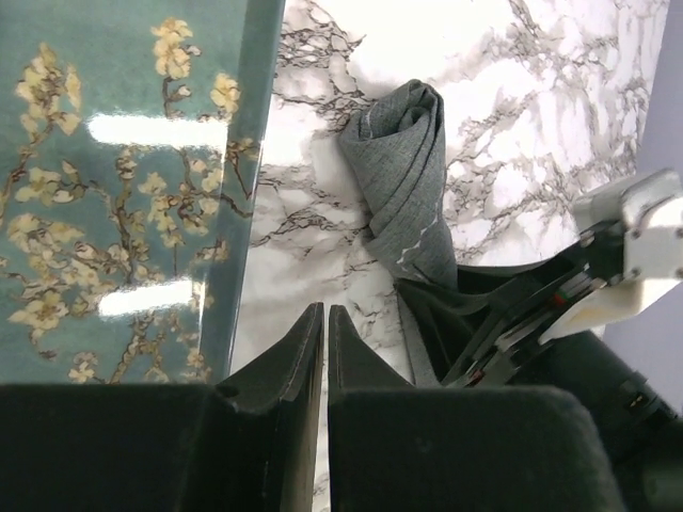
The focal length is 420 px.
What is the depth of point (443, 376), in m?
0.275
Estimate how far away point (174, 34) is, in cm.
18.4
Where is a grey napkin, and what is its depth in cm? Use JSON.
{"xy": [392, 143], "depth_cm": 23.6}
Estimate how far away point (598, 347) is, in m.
0.213
